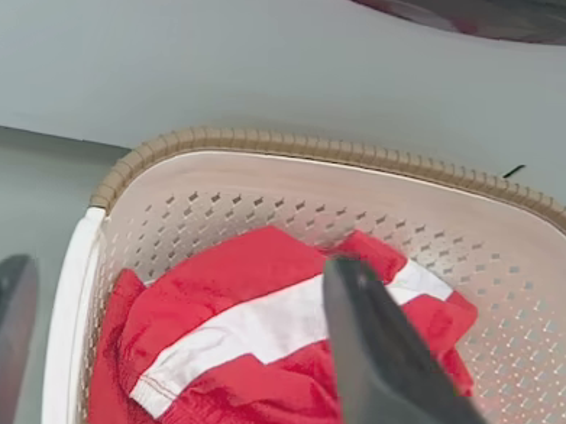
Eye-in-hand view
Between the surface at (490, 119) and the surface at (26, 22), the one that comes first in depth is the surface at (26, 22).
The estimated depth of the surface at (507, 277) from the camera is 45 cm.
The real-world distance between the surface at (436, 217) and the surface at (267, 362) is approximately 13 cm.
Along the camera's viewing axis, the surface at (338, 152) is 39 cm out.
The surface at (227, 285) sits 41 cm from the camera.
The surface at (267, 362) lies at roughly 40 cm from the camera.
